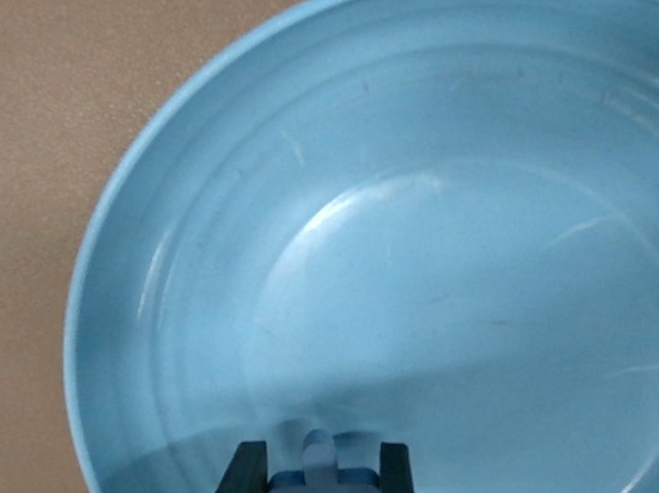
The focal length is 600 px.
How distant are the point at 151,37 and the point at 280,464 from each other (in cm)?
12.0

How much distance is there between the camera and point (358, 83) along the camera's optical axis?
0.142 meters

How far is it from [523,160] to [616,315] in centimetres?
4.8

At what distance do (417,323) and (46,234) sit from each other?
10.5cm

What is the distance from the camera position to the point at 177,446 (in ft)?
0.541

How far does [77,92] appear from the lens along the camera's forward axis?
0.522 feet

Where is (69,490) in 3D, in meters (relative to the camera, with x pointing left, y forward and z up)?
(0.081, 0.185, -0.076)

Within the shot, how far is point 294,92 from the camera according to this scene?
0.141 meters

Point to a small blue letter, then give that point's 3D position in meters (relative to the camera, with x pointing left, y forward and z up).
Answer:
[318,486], at (0.003, 0.152, -0.062)

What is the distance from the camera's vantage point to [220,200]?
0.499 feet

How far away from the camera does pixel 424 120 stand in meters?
0.145

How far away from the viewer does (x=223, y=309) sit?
160mm

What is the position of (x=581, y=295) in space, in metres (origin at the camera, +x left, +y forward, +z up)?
(-0.065, 0.150, -0.013)

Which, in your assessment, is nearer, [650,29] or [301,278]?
[650,29]

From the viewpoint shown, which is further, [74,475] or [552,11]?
[74,475]

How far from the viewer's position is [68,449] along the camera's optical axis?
182 mm

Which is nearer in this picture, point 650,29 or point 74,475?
point 650,29

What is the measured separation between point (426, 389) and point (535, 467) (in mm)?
39
